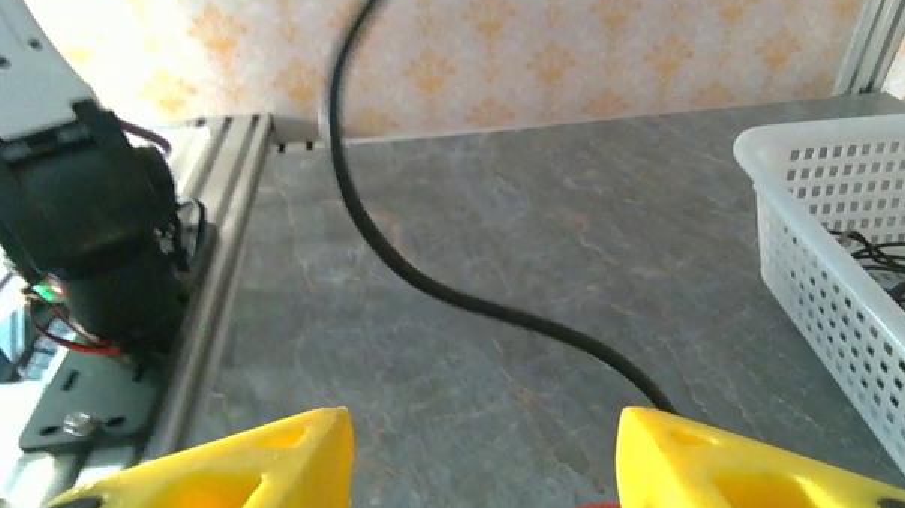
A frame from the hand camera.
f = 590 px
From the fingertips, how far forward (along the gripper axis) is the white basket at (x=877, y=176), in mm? 307 millimetres
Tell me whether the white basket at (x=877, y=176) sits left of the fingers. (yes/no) No
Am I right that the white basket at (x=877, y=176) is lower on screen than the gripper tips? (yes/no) No
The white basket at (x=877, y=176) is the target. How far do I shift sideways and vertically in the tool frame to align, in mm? Right by 272 millimetres, down by 80 millimetres
